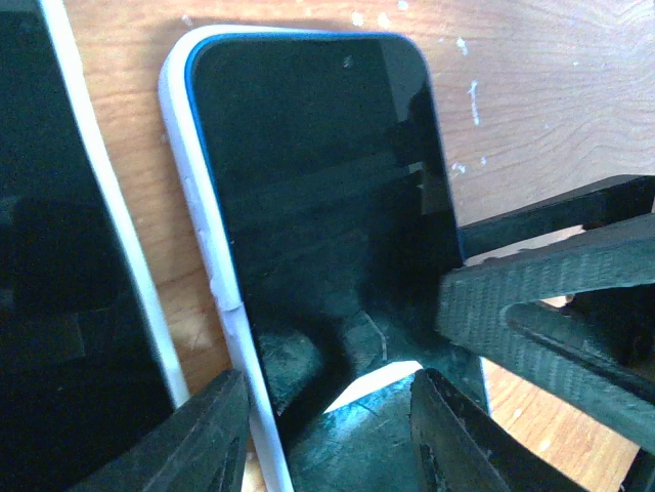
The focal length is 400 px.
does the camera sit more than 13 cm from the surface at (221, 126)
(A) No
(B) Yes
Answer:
(A)
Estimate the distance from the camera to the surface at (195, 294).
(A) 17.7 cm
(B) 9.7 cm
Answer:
(B)
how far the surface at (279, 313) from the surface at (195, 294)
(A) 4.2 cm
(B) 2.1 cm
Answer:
(B)
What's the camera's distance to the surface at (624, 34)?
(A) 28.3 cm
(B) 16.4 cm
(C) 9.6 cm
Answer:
(A)
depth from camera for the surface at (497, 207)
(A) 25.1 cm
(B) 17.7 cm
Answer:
(B)
